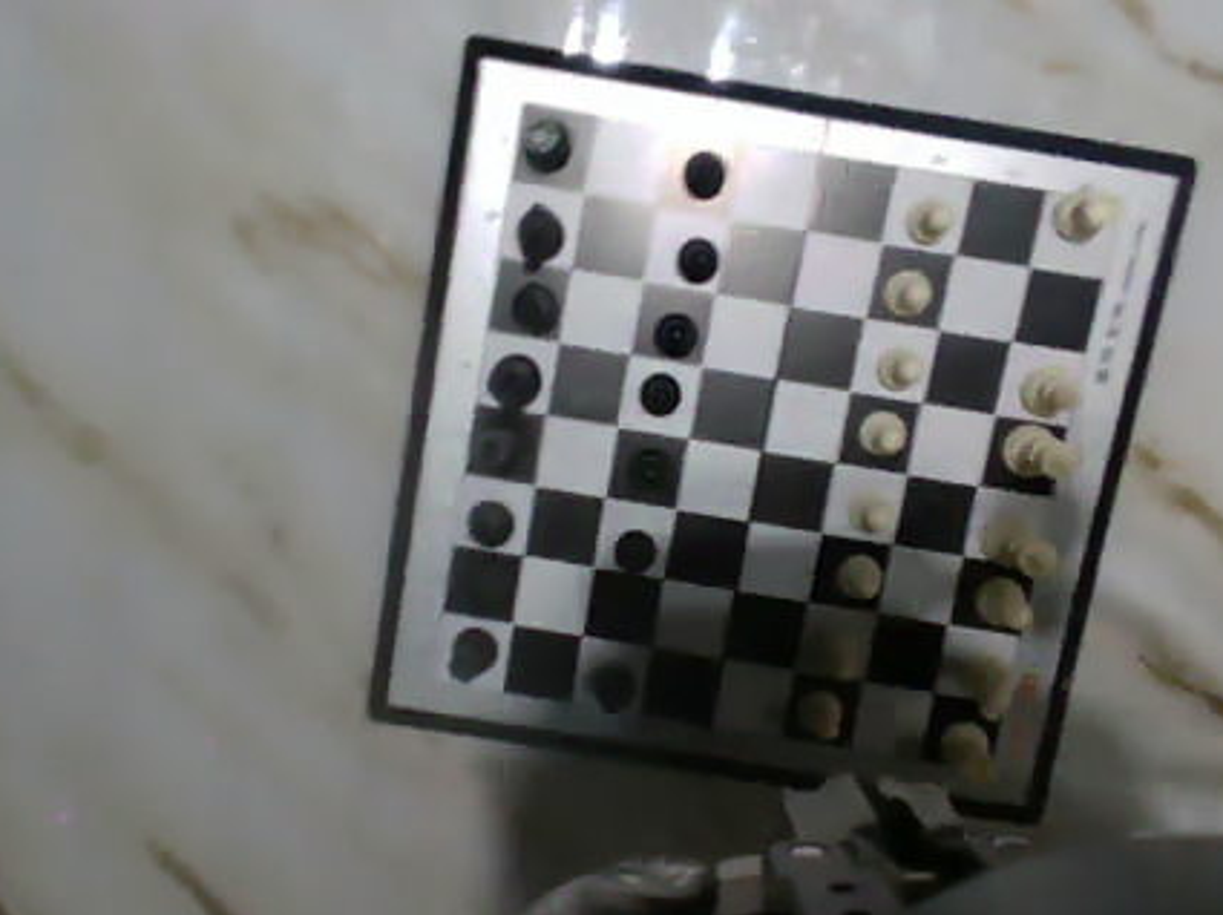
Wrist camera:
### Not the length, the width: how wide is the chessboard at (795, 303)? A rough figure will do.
22 cm

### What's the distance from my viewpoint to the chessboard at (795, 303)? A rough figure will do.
39 cm

